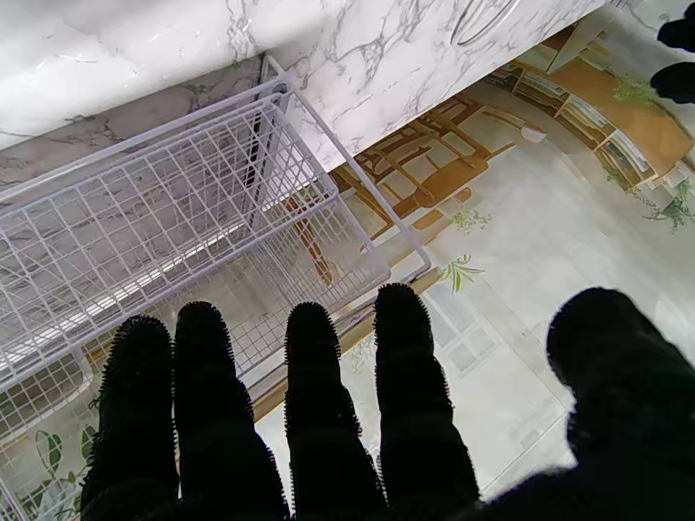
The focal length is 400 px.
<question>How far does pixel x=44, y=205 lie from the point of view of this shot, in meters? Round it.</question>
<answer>0.24</answer>
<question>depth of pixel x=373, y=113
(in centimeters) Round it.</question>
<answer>48</answer>
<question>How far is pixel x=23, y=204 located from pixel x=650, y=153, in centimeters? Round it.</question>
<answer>112</answer>
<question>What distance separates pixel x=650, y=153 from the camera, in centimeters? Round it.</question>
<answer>91</answer>
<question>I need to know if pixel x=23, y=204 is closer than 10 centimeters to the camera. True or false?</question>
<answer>False.</answer>
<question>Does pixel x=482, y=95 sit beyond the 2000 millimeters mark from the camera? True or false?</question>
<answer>False.</answer>
